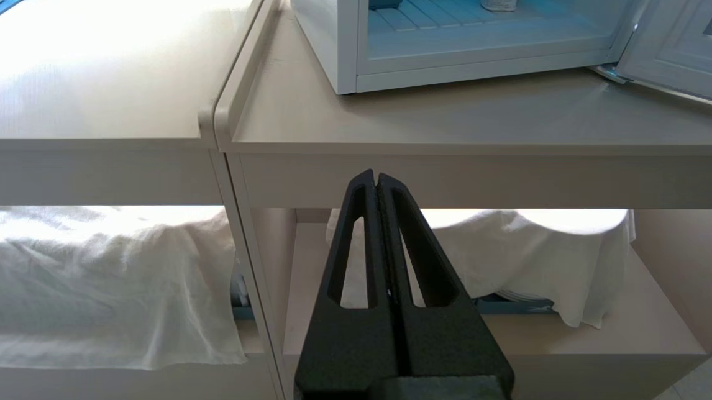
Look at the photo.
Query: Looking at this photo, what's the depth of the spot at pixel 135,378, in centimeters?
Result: 78.4 centimeters
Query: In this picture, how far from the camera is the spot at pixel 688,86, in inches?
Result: 18.3 inches
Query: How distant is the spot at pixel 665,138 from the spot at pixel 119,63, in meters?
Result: 0.659 meters
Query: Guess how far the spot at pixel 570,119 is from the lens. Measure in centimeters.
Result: 46.2 centimeters
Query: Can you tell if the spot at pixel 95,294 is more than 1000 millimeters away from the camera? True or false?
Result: False
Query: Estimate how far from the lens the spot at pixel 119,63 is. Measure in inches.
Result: 21.0 inches
